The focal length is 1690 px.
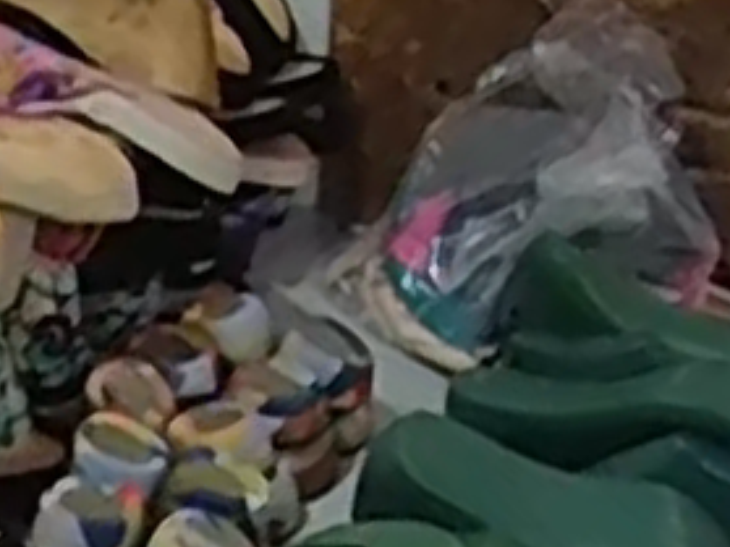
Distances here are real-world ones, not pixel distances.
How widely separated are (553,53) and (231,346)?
313 millimetres

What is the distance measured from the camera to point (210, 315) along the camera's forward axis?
1.13 metres

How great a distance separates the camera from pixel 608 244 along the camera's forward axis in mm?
1148

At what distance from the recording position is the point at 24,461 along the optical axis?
1044 mm

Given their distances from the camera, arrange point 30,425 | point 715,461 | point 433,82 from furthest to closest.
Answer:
point 433,82 → point 30,425 → point 715,461

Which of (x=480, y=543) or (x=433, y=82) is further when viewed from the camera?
(x=433, y=82)

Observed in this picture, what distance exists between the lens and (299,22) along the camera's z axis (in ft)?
4.42

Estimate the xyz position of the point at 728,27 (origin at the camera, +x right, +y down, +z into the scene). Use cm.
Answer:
(25.8, -17.5, 119.6)

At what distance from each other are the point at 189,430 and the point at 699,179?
1.494ft

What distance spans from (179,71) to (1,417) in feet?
0.87

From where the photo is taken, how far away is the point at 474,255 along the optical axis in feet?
3.93

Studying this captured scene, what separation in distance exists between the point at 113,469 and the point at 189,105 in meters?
0.28

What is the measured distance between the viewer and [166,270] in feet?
4.05

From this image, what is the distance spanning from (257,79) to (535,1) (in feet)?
0.70

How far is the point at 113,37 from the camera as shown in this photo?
3.762 ft

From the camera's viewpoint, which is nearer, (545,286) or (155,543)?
(155,543)

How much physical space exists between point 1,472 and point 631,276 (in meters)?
0.44

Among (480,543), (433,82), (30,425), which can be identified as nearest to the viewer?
(480,543)

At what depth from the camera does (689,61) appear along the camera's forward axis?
1.20 m

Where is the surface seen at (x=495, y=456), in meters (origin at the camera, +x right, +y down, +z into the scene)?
(0.070, 0.098, 0.914)

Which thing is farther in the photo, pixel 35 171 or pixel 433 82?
pixel 433 82

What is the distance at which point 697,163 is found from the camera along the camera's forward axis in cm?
124.1

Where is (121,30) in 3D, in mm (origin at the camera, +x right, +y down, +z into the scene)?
(-166, -166, 1146)
